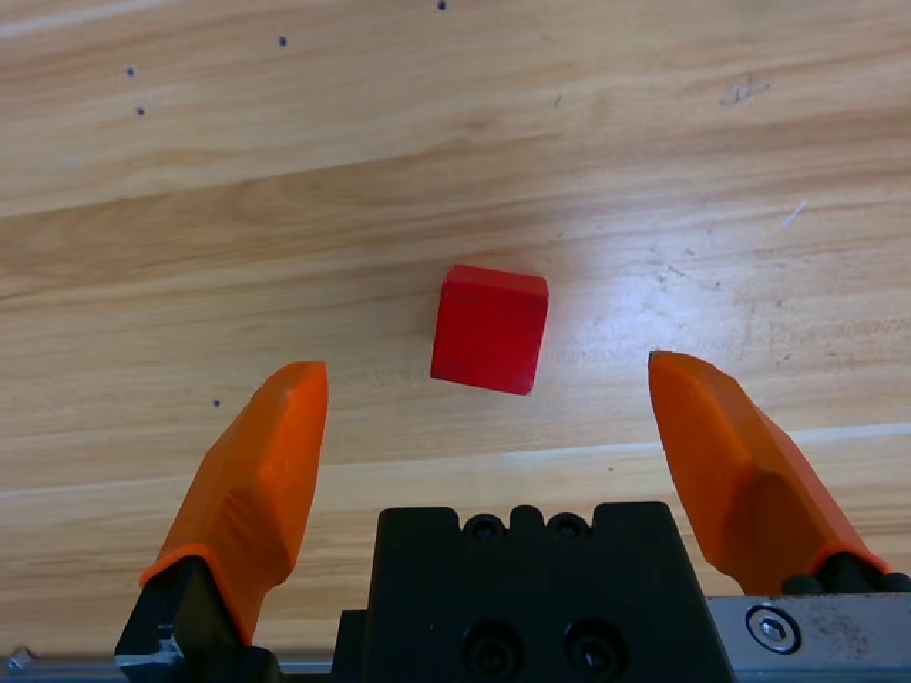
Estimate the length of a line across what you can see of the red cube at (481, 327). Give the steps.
Actual span ≈ 3.9 cm
Opposite edges: (437, 321), (541, 337)
Span in pixels = √((541 − 437)² + (337 − 321)²) = 105 px
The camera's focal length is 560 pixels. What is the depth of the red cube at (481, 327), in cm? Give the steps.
Distance = focal length × actual span ÷ span in pixels = 560 × 3.9 ÷ 105 = 20.8 cm
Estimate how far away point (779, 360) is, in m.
0.241
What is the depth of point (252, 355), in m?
0.268
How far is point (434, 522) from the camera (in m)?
0.070
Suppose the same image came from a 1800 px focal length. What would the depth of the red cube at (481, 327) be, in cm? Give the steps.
Distance = focal length × actual span ÷ span in pixels = 1800 × 3.9 ÷ 105 = 66.9 cm
